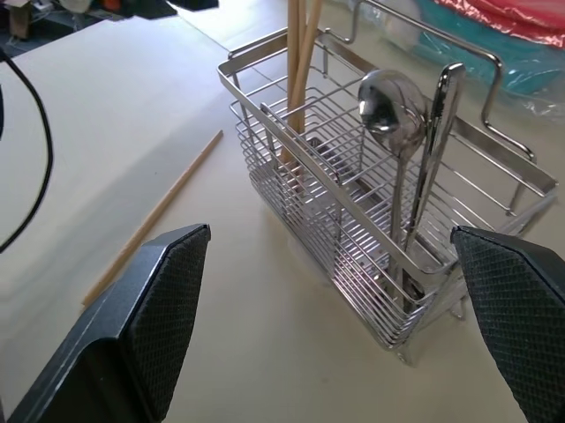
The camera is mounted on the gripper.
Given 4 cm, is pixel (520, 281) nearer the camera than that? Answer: No.
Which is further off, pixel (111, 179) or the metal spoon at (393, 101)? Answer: Pixel (111, 179).
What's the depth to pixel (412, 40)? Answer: 44.7 cm.
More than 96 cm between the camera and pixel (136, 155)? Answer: No.
